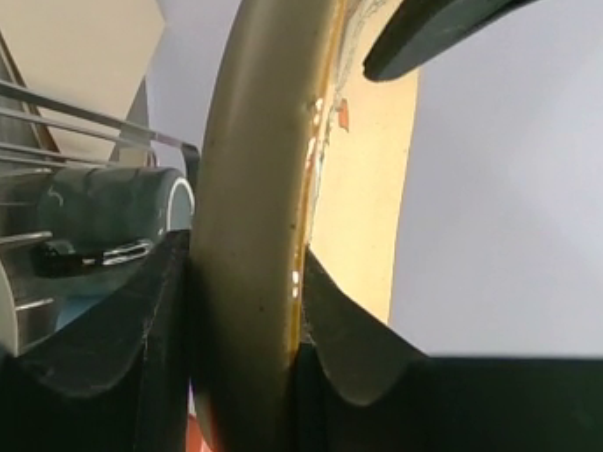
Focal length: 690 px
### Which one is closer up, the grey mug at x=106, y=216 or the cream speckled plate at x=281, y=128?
the cream speckled plate

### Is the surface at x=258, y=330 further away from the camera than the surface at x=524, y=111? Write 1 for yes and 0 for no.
0

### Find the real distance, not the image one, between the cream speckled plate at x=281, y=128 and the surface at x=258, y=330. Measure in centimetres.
2.9 centimeters

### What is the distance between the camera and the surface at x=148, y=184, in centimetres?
44.2 centimeters

